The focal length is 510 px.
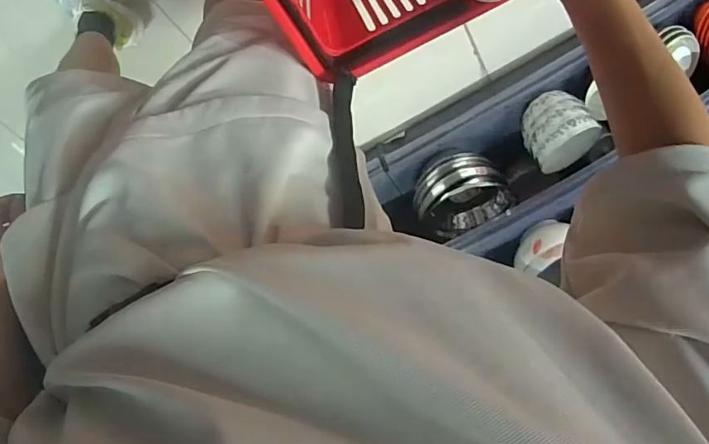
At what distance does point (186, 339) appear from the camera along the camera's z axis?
24.6 centimetres

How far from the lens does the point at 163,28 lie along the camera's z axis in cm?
105.3

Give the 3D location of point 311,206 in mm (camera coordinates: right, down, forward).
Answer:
(-32, -11, 372)

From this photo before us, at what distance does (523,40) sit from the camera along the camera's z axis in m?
1.314

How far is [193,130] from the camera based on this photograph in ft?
1.283

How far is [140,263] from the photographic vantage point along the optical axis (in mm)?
316

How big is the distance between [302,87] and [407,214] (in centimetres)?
89.6

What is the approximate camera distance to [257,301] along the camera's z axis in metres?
0.248

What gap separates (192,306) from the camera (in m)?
0.257

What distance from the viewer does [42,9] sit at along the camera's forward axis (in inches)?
38.70

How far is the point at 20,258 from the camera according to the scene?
1.203 ft

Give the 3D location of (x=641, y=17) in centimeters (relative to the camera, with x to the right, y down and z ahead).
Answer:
(21.8, -13.8, 30.8)

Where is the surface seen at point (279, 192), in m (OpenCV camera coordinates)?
(-0.053, -0.021, 0.360)
